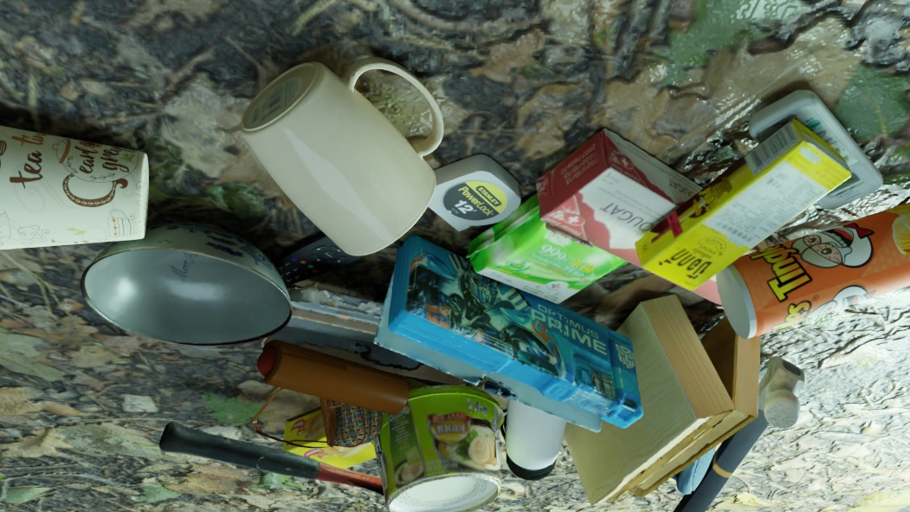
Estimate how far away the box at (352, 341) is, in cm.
73.2
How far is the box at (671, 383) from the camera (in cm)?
82.6
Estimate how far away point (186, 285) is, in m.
0.595
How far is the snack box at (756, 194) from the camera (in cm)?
56.8
